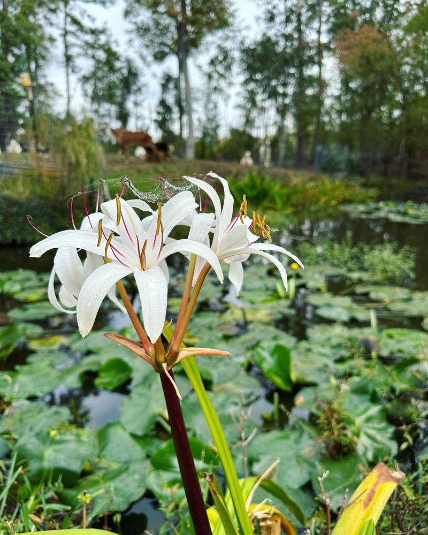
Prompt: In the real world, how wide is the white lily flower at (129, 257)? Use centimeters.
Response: About 13.6 cm across.

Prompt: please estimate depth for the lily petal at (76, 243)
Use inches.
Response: It's roughly 16.8 in from the lens.

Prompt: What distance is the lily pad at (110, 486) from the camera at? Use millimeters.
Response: About 863 mm.

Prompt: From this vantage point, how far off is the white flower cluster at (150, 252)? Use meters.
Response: That's 0.457 m.

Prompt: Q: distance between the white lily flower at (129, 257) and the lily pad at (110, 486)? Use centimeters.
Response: Around 58.9 cm, point to point.

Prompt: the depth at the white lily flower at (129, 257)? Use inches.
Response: 18.0 in from the camera.

